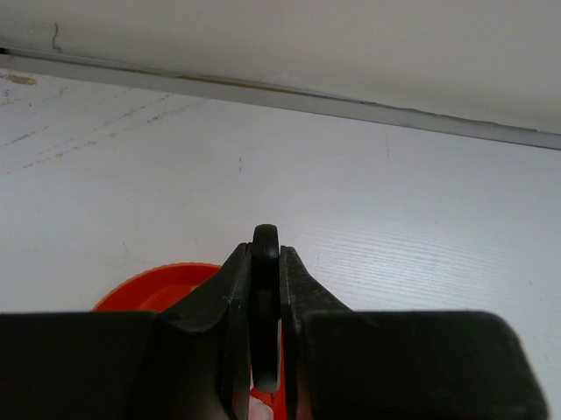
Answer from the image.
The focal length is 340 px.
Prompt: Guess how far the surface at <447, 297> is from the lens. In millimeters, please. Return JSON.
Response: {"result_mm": 311}

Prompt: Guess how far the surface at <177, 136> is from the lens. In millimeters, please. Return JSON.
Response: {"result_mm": 339}

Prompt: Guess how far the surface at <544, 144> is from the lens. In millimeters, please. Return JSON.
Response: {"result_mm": 362}

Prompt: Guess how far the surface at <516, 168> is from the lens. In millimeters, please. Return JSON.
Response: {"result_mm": 348}

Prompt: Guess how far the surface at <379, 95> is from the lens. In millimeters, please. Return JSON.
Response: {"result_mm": 358}

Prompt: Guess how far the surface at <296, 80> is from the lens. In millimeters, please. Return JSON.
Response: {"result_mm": 355}

